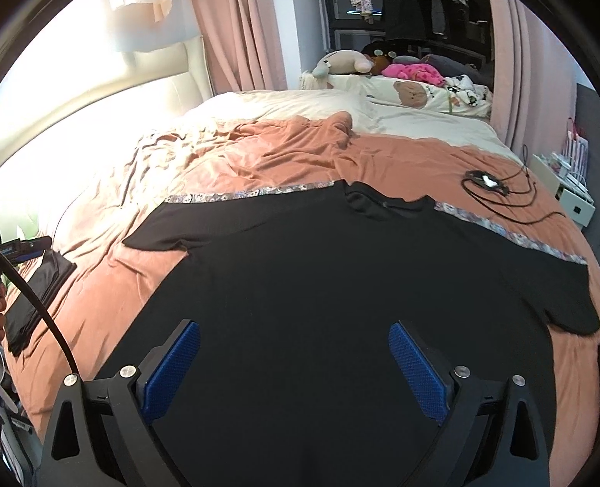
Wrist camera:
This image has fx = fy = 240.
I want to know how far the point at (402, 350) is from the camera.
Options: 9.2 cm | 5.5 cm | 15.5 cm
9.2 cm

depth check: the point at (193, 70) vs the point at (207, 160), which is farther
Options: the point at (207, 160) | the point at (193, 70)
the point at (193, 70)

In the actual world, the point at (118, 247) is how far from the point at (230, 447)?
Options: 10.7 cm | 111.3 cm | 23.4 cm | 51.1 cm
51.1 cm

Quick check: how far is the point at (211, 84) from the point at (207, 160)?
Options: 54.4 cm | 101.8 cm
101.8 cm

